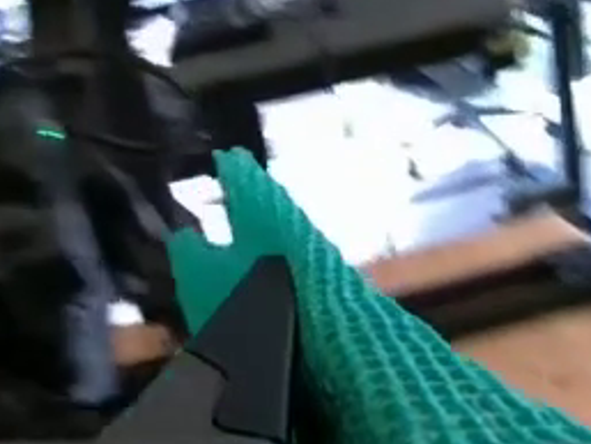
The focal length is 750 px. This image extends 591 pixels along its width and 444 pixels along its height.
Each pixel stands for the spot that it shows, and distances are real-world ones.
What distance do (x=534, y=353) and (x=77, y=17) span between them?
1.502ft

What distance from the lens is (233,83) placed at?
3.043 ft

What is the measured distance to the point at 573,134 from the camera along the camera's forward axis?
2621 mm

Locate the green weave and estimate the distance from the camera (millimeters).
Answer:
(385, 378), 72 millimeters

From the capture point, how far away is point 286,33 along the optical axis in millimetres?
1064

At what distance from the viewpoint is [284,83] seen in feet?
3.059

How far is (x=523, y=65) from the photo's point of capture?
3.143 meters

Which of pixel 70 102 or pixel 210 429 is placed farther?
pixel 70 102

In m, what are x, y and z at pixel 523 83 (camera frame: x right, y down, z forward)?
(0.949, -0.585, 3.174)

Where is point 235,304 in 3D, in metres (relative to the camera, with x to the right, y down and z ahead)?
(-0.007, 0.010, 0.088)

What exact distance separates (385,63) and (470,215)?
6.269 ft

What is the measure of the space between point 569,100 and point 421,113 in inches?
33.02

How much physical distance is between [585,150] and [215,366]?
277.7 cm

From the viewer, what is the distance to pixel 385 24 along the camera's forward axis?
3.299ft

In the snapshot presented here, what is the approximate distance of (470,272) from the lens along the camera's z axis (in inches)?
29.78

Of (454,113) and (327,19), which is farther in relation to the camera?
(454,113)

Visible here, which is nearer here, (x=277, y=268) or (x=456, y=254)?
(x=277, y=268)

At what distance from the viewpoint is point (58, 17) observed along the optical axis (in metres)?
0.432
